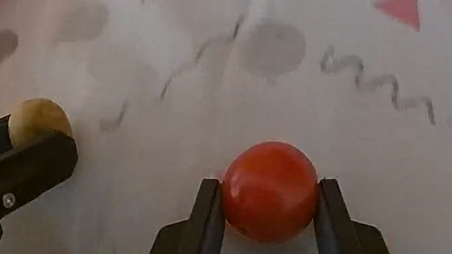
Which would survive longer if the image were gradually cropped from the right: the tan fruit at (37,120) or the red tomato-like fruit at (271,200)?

The tan fruit

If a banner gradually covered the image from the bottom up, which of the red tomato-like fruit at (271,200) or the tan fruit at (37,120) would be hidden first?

The red tomato-like fruit

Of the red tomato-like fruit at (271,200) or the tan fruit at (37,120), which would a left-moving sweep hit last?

The tan fruit

